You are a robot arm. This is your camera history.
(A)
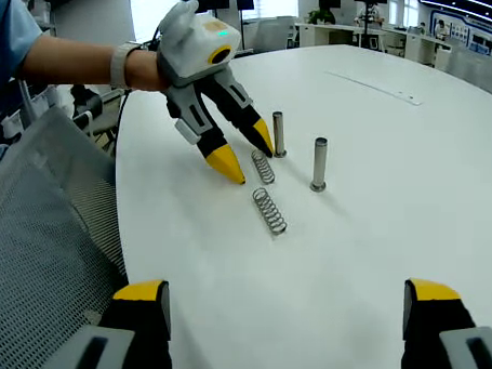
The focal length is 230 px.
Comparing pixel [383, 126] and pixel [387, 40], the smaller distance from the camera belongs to pixel [383, 126].
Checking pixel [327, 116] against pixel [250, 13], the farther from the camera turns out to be pixel [250, 13].
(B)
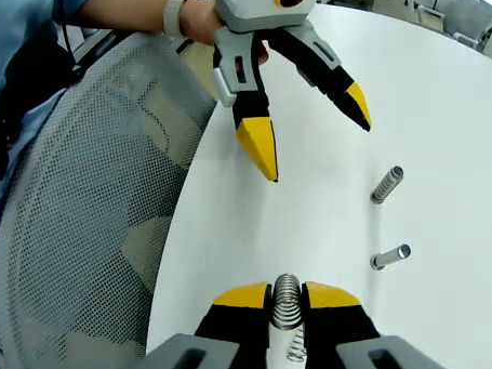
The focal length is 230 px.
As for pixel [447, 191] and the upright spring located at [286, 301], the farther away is pixel [447, 191].
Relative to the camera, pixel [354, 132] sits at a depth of 26.9 cm.
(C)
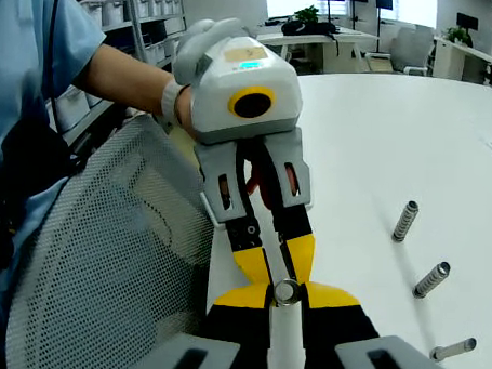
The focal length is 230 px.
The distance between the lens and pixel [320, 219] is 26.9 cm.
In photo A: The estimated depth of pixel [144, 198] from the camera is 27.1 cm.
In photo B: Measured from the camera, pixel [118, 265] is 23.5 cm away.
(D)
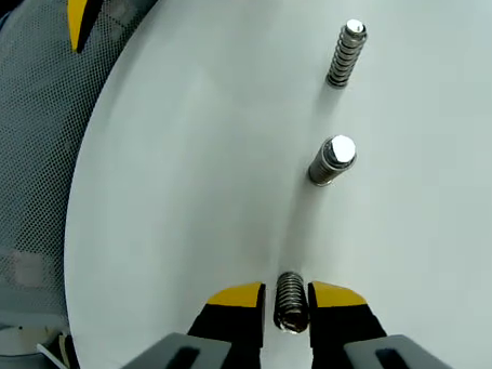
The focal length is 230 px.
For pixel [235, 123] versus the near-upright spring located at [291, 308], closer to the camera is the near-upright spring located at [291, 308].
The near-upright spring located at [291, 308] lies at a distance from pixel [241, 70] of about 16.3 cm.
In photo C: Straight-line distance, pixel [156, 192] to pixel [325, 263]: 22.5 cm.
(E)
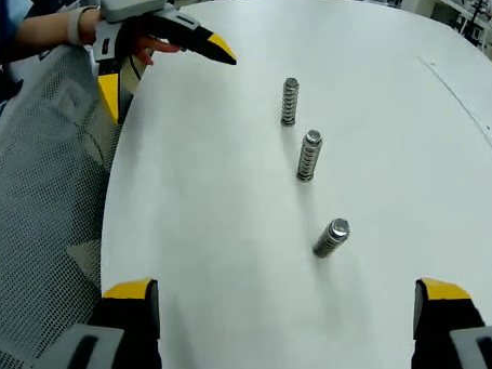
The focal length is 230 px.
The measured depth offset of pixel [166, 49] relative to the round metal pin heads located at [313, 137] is 7.8 cm.
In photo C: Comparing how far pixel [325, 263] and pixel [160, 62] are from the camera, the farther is pixel [160, 62].
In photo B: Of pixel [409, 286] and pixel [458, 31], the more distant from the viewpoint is pixel [458, 31].
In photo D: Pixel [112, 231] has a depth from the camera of 16.4 cm.
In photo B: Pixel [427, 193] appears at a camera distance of 21.2 cm.
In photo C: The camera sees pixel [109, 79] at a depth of 23.1 cm.
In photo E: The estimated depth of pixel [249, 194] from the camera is 21.4 cm.
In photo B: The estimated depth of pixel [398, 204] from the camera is 21.5 cm.
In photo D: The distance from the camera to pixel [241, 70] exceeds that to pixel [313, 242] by 2.5 cm.
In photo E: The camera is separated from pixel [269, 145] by 24.1 cm.
